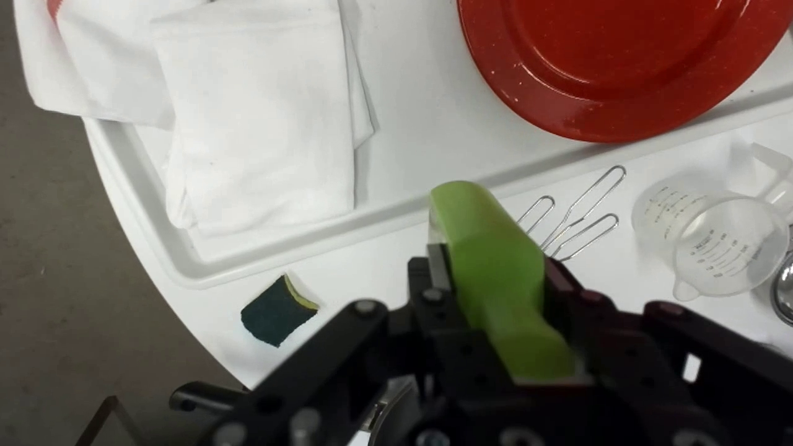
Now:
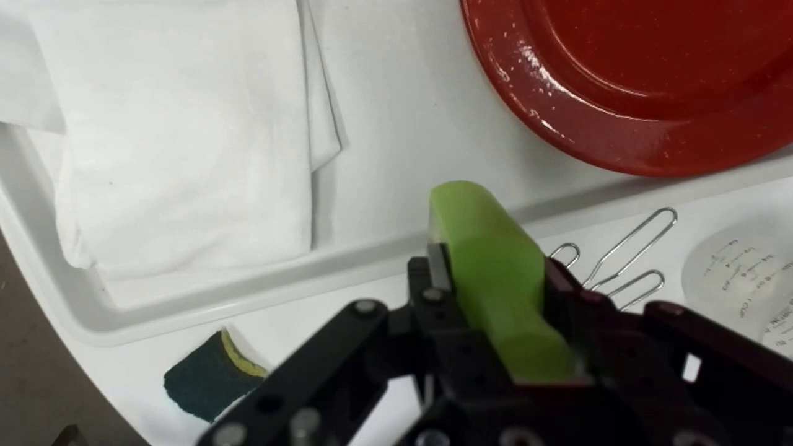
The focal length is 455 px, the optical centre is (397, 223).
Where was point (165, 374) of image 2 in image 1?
[241, 311]
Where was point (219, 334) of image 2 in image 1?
[283, 278]
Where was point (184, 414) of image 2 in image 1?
[256, 342]
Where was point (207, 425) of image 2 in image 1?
[273, 351]
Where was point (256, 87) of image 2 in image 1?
[313, 88]
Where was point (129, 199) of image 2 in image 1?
[222, 175]
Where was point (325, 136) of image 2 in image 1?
[363, 122]
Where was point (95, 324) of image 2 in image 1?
[189, 272]
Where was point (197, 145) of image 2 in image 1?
[271, 133]
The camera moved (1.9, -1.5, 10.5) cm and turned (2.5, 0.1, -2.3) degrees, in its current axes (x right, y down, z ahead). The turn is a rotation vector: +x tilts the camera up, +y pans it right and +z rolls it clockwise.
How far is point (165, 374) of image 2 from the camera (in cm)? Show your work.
Same point in image 1: (241, 311)
Lens distortion: small
With the camera's turn undone = (241, 311) rotated by (-2.5, -0.1, 2.3) degrees = (235, 325)
Disparity in x = 235 - 165 = 70 px
Pixels from centre = 235 - 397 = -162 px
Depth = (focal length × move right - pixels from centre × move ahead) / disparity = (455 × 1.9 - (-162) × 10.5) / 70 = (864.5 - (-1701)) / 70 = 2565.5 / 70 = 36.6 cm
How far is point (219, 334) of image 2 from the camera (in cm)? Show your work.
Same point in image 1: (283, 278)
Lens distortion: small
With the camera's turn undone = (283, 278) rotated by (-2.5, -0.1, 2.3) degrees = (279, 294)
Disparity in x = 279 - 219 = 60 px
Pixels from centre = 279 - 397 = -118 px
Depth = (focal length × move right - pixels from centre × move ahead) / disparity = (455 × 1.9 - (-118) × 10.5) / 60 = (864.5 - (-1239)) / 60 = 2103.5 / 60 = 35.1 cm
